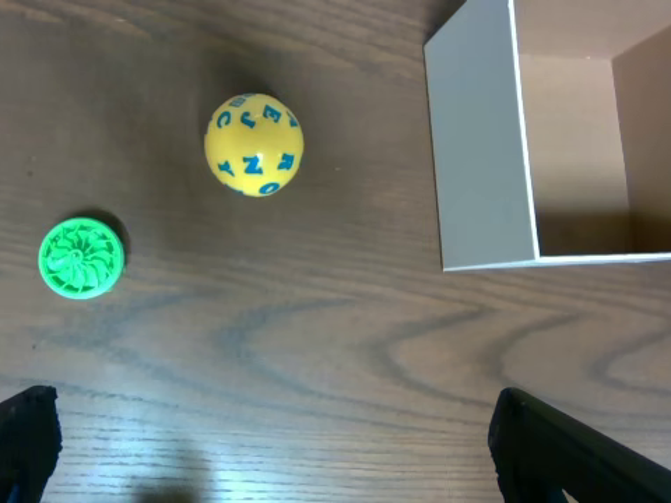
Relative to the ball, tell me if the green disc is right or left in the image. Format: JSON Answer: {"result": "left"}
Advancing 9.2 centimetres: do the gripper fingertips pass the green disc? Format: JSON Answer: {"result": false}
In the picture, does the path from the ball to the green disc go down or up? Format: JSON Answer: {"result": "down"}
